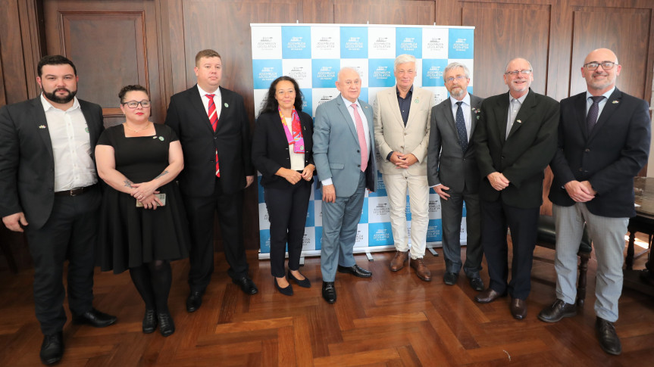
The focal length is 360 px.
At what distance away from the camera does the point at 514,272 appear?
102 inches

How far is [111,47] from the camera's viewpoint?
11.9ft

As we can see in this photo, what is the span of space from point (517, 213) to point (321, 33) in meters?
2.35

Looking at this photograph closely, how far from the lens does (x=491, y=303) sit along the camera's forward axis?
2.68 m

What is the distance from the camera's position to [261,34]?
3.38 meters

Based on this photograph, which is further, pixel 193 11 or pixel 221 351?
pixel 193 11

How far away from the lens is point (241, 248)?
2.99 meters

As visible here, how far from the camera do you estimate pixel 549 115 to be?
7.56 feet

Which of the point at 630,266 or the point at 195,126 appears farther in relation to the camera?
the point at 630,266

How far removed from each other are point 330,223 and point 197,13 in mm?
2475

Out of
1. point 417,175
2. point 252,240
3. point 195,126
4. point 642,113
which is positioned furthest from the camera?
point 252,240

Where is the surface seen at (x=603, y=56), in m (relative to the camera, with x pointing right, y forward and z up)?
(1.61, 2.10, 0.74)

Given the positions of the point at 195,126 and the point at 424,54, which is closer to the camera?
the point at 195,126

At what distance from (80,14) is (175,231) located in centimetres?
278

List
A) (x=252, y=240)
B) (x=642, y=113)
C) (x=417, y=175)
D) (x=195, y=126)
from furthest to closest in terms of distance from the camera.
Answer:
(x=252, y=240) > (x=417, y=175) > (x=195, y=126) > (x=642, y=113)

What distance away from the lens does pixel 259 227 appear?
3.74 m

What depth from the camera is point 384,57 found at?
3.57 metres

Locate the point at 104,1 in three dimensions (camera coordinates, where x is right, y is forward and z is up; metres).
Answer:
(-2.21, 3.56, 1.81)

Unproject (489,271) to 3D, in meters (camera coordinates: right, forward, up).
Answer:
(1.24, 2.73, -0.67)

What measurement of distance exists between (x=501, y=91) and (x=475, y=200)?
1.95 metres

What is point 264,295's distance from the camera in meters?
2.88

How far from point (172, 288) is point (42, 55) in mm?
2587

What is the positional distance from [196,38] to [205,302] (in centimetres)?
252
